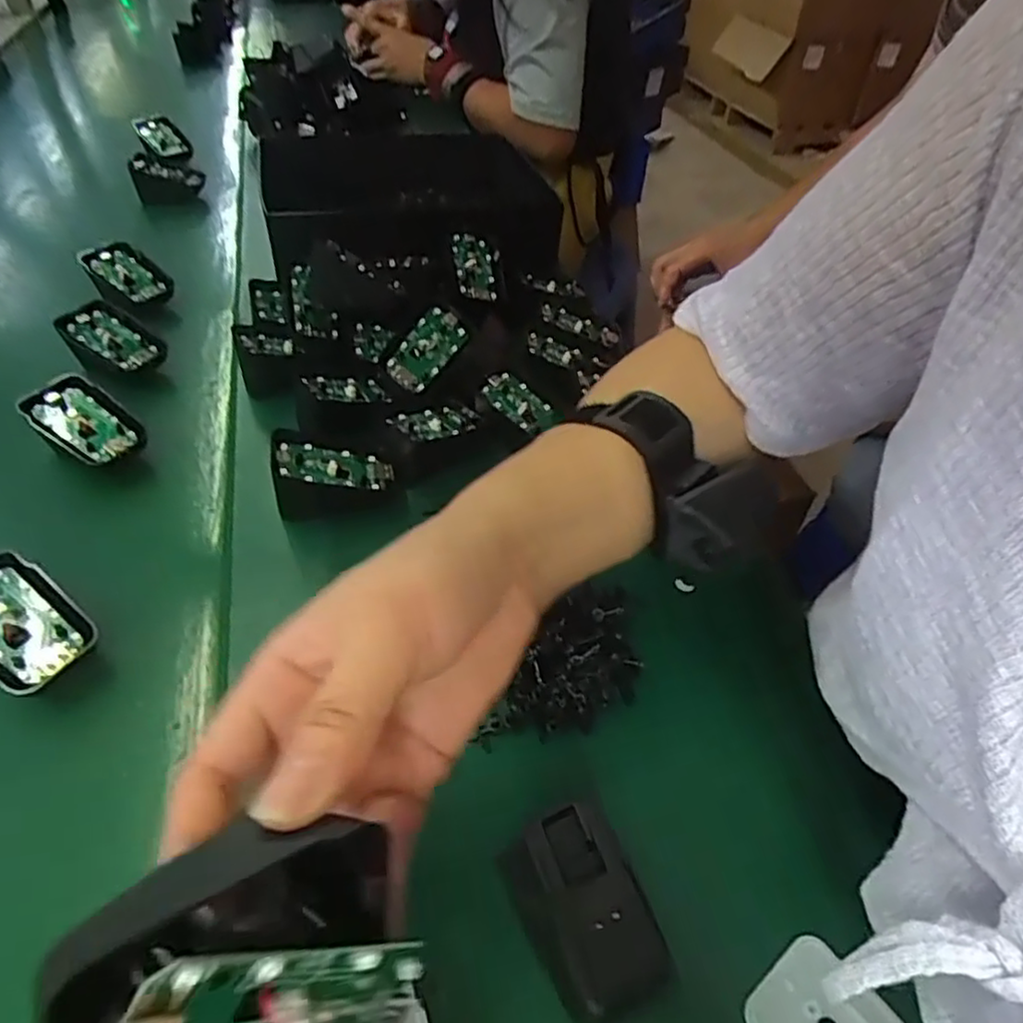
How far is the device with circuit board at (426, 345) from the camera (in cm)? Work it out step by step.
Opposite edges: (456, 315), (397, 384)
Real size ≈ 6.3 cm
Size in the image = √((456 - 397)² + (384 - 315)²) = 91 px
Focal length ≈ 680 px
Distance = focal length × real size / size in the image = 680 × 6.3 / 91 = 47.1 cm
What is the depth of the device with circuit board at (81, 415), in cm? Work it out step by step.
Opposite edges: (42, 387), (125, 459)
Real size ≈ 6.8 cm
Size in the image = √((125 - 42)² + (459 - 387)²) = 110 px
Distance = focal length × real size / size in the image = 680 × 6.8 / 110 = 42.0 cm
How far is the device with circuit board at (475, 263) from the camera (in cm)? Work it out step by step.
Opposite edges: (474, 235), (474, 301)
Real size ≈ 5.1 cm
Size in the image = 301 - 235 = 66 px
Distance = focal length × real size / size in the image = 680 × 5.1 / 66 = 52.5 cm
